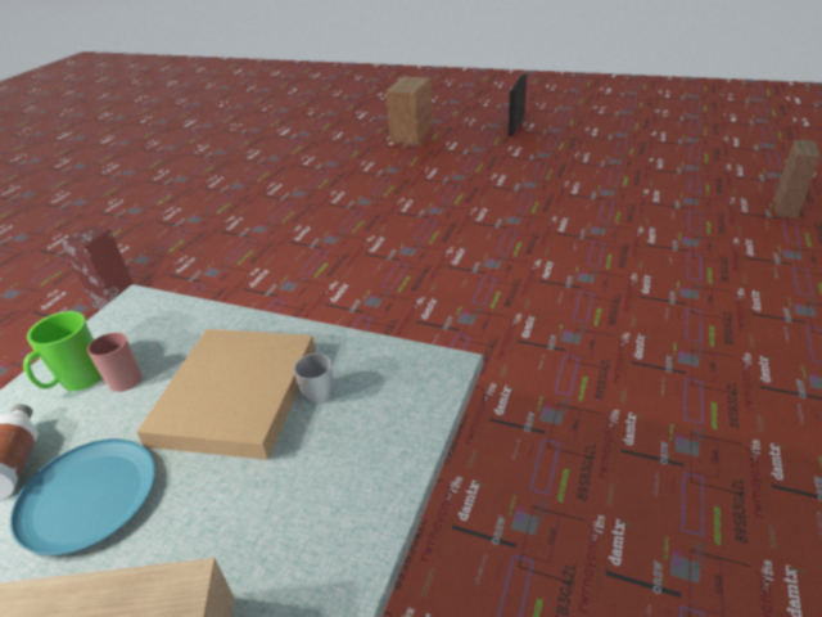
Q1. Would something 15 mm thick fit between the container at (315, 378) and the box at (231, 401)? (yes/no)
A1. No

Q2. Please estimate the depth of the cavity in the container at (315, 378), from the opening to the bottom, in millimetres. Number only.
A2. 57

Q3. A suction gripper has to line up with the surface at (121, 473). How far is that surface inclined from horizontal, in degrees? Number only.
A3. 0

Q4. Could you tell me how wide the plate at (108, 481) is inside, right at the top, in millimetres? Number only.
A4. 181

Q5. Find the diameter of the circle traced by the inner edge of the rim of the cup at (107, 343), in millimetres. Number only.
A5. 56

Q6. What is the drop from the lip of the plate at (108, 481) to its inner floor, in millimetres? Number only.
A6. 13

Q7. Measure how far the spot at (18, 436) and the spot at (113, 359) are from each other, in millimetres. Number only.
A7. 166

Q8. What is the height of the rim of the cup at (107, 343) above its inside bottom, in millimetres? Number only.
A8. 81

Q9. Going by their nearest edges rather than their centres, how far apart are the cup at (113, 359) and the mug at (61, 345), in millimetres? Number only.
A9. 10

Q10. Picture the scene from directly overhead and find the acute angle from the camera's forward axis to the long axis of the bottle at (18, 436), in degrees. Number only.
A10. 6

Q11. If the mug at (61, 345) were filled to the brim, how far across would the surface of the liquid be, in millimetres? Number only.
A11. 78

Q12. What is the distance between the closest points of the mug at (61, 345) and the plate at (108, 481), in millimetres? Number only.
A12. 143

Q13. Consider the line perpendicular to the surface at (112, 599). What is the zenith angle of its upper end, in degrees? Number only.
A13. 0

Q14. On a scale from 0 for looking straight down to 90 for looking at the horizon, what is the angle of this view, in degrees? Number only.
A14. 53

